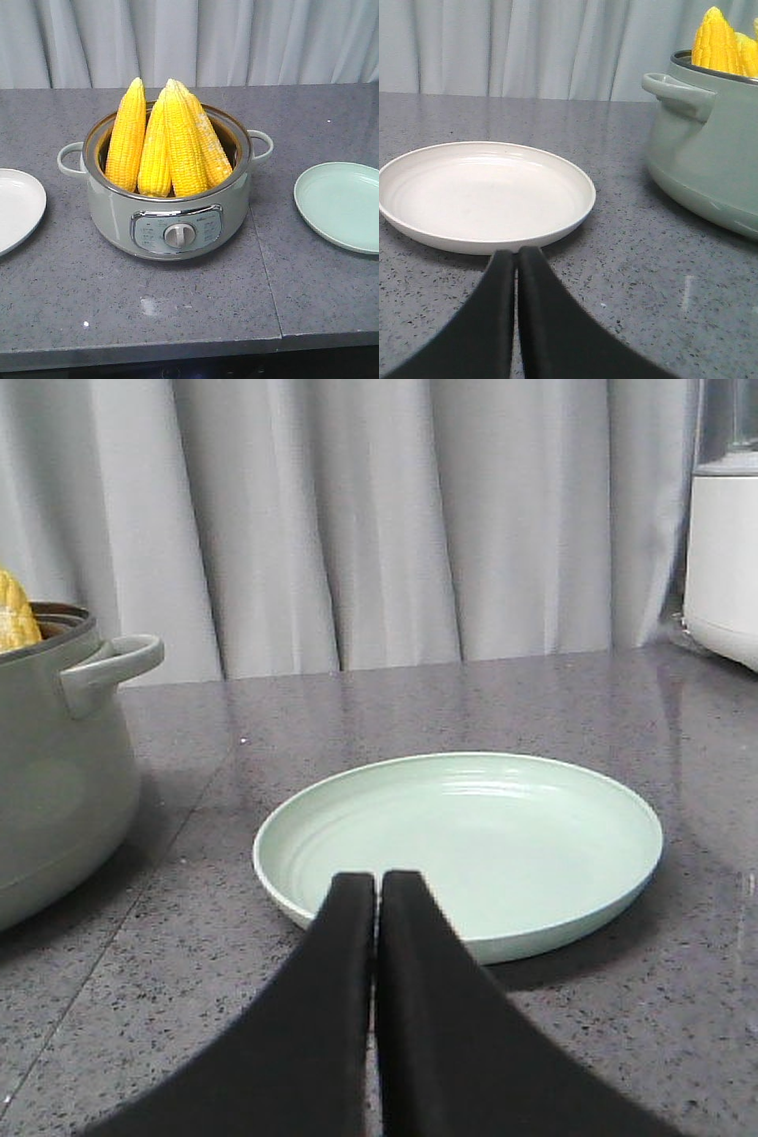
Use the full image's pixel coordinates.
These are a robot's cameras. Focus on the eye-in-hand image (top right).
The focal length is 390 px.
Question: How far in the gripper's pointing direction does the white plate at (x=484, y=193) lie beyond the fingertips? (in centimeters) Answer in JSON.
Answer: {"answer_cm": 24.8}

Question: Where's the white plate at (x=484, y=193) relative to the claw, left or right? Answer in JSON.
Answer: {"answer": "left"}

